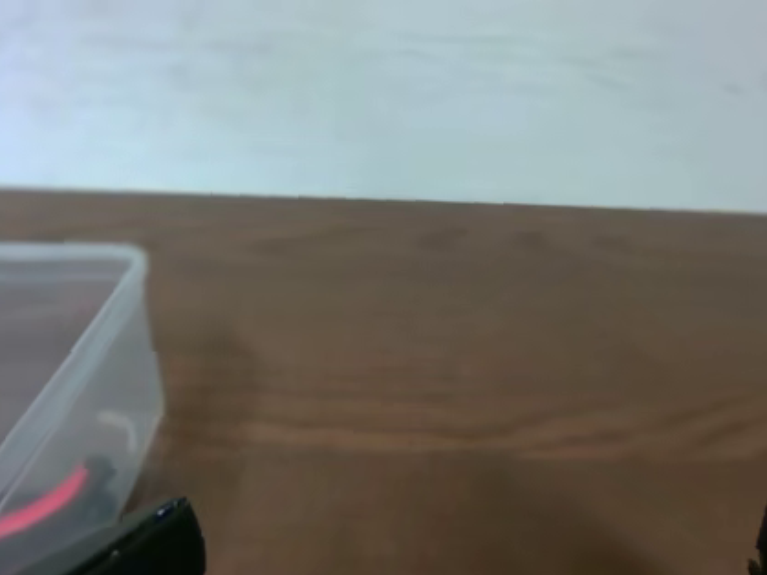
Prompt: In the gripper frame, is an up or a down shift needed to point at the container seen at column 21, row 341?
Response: Down

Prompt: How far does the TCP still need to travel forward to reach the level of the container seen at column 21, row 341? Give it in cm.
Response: 21.7cm

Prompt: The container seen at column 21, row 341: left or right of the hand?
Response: Left

